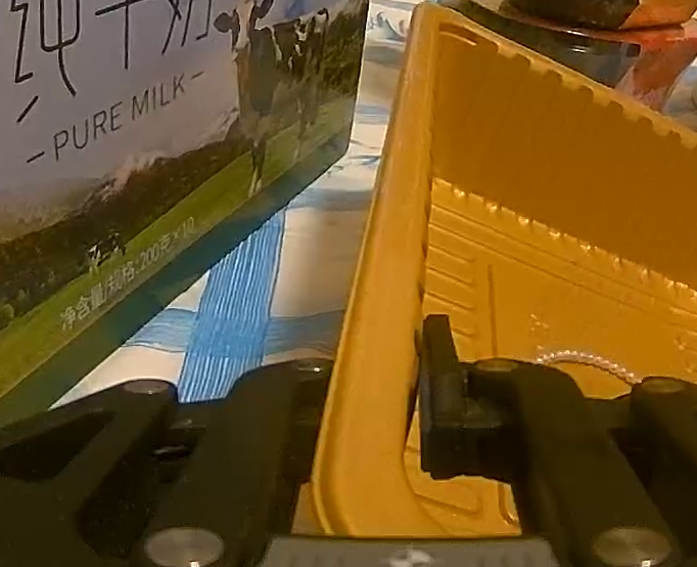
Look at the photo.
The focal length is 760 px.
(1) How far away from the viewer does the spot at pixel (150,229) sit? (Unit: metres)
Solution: Around 0.263 metres.
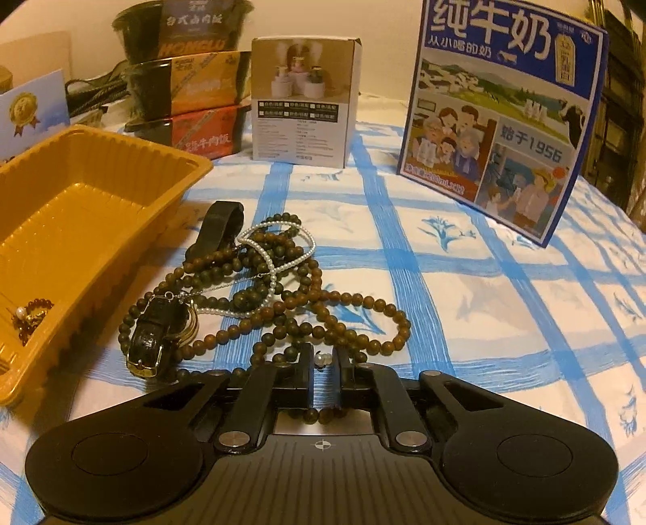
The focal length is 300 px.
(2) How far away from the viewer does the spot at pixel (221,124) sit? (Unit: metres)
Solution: Around 0.381 metres.
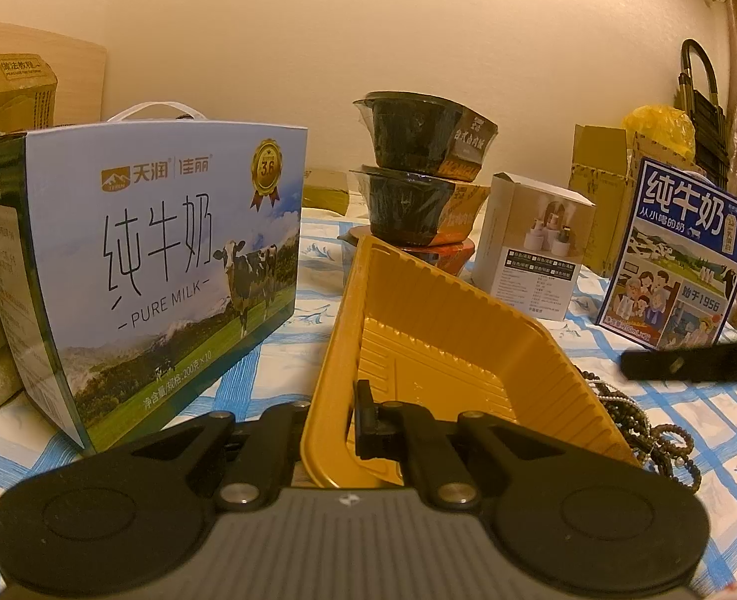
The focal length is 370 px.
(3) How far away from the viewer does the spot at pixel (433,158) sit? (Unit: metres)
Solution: Around 0.385 metres.
